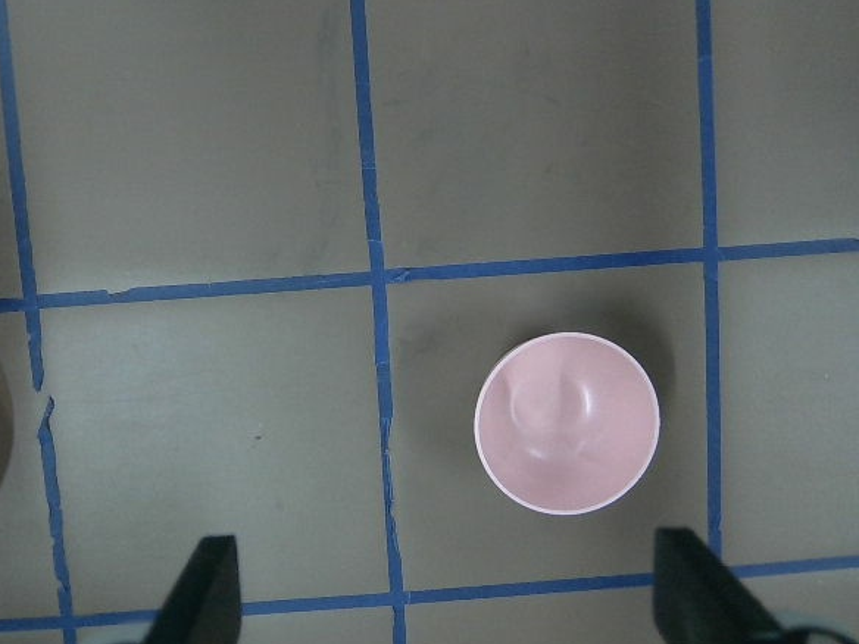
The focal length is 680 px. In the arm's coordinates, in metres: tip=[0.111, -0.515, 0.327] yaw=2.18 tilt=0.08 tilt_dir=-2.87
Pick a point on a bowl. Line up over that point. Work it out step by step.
Bowl: at (567, 421)
Spot straight below the gripper: (401, 369)
Offset right in the image: about 0.115 m
Offset up in the image: about -0.038 m
Image right, in the arm's axes = (cos(yaw), sin(yaw)) = (cos(2.18), sin(2.18)) = (-0.572, 0.820)
Image up, in the arm's axes = (-sin(yaw), cos(yaw)) = (-0.820, -0.572)
Move = offset right * image right + offset up * image up = 0.115 * (-0.572, 0.820) + (-0.038) * (-0.820, -0.572) = (-0.035, 0.116) m
Target = tip + move = (0.111, -0.515) + (-0.035, 0.116) = (0.076, -0.399) m
Distance to move = sqrt((-0.035)^2 + 0.116^2) = 0.121 m
Lined up to begin with (within 0.02 m)? 0.121 >= 0.02, so no
